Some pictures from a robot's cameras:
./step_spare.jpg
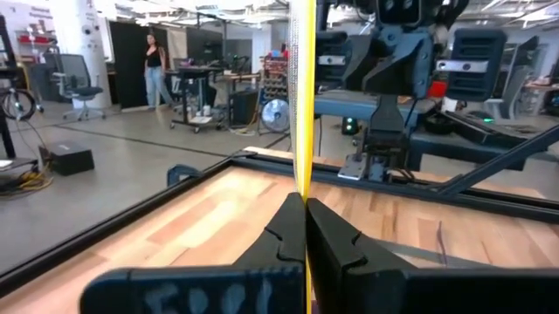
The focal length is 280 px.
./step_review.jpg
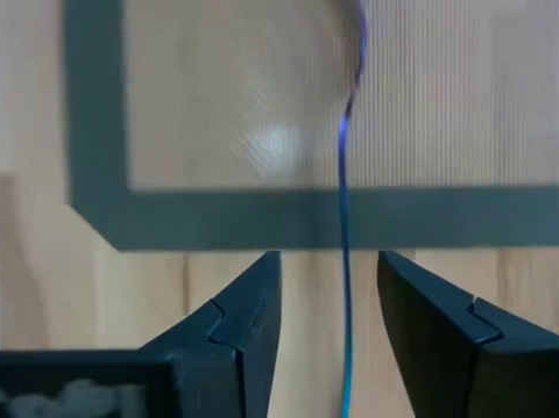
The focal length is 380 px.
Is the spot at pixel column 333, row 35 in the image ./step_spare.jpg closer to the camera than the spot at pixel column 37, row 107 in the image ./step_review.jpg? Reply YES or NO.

NO

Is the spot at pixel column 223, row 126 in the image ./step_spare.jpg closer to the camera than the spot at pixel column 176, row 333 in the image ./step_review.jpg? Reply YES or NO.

NO

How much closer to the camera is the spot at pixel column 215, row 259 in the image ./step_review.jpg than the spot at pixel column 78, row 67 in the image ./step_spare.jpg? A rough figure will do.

4.2 m

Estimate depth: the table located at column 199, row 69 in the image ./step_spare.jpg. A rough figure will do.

4.0 m

